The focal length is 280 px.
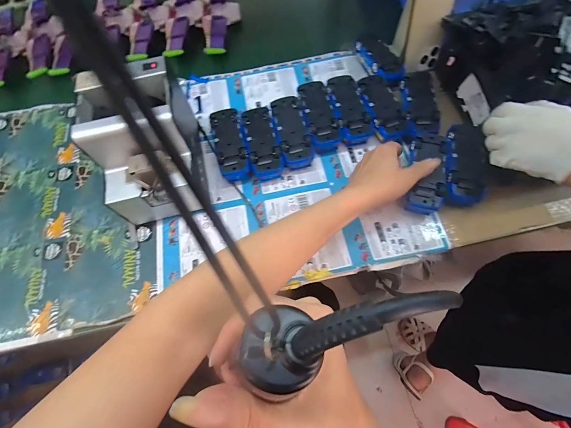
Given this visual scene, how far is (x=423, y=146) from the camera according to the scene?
435 millimetres

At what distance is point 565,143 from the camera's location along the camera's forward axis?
32.1 centimetres

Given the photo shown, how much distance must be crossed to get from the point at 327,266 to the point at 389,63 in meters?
0.388

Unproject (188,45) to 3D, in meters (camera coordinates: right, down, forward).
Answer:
(-0.220, -0.383, 0.641)

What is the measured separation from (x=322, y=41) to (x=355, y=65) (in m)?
0.452

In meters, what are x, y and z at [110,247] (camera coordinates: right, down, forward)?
(-0.274, 0.053, 0.438)

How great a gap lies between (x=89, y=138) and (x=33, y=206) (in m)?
0.239

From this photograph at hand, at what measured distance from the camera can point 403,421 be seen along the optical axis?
0.924 m

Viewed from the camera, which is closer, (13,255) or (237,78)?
(13,255)

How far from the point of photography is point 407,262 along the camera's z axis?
0.402 metres

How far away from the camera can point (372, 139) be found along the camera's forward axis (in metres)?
0.481

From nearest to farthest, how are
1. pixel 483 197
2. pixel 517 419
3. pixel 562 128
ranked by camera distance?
pixel 562 128 < pixel 483 197 < pixel 517 419

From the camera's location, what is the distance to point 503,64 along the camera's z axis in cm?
39.2

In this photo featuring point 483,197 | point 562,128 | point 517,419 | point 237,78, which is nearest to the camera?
point 562,128

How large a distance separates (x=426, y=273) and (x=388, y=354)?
353 mm

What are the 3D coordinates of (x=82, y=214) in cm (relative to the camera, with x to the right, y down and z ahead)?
(-33.9, 0.1, 46.9)

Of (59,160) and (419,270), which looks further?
(419,270)

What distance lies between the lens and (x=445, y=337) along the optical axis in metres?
0.753

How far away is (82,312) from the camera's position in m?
0.402

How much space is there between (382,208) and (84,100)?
1.483ft

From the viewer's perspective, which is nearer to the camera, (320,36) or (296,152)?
(296,152)

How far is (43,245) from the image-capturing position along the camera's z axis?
0.447 meters

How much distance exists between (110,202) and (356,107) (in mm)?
407
